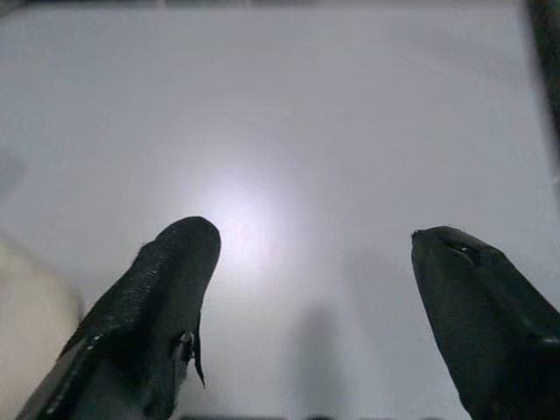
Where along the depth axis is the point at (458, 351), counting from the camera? 0.076m
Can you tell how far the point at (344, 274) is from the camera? 0.182m
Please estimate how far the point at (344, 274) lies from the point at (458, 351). 0.106m
